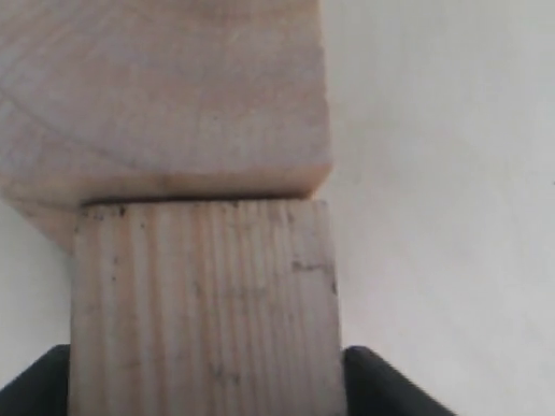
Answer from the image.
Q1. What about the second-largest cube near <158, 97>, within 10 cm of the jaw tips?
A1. Yes.

